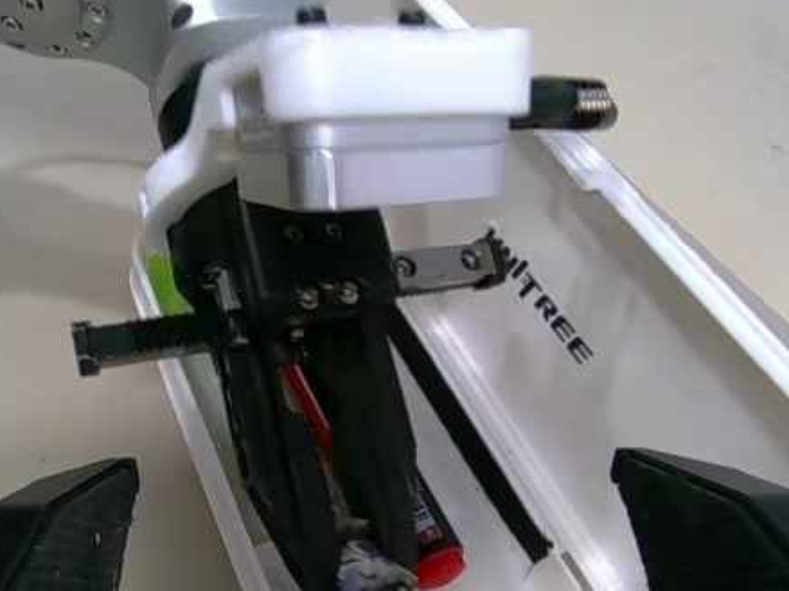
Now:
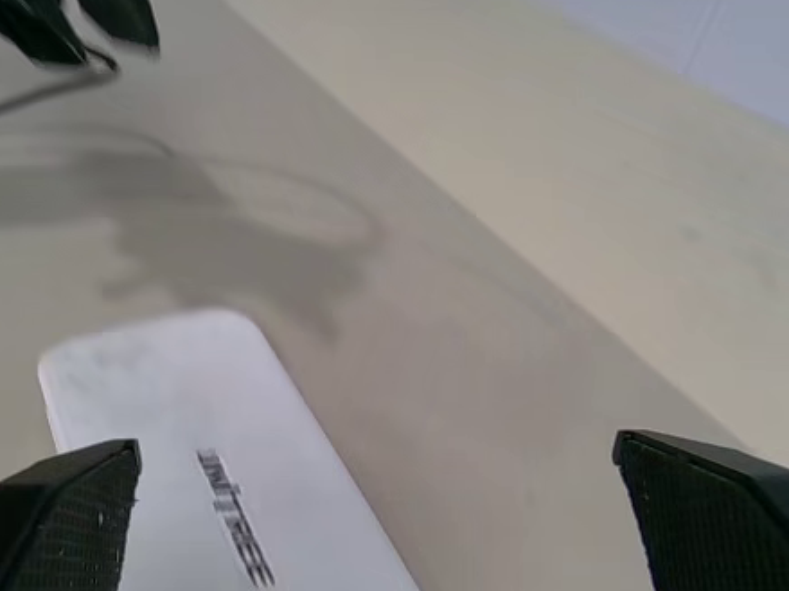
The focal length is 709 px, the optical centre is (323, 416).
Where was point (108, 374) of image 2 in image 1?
hidden
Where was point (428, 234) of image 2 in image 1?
hidden
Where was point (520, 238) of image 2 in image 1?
hidden
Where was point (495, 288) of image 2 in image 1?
hidden
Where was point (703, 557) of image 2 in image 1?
on the gripper
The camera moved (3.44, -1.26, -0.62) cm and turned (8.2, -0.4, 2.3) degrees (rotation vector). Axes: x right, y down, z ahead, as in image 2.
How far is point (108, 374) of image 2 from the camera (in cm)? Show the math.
In image 1: hidden, so can't triangulate
Depth: about 26.5 cm
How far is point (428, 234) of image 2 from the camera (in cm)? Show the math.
In image 1: hidden, so can't triangulate
Depth: about 36.3 cm
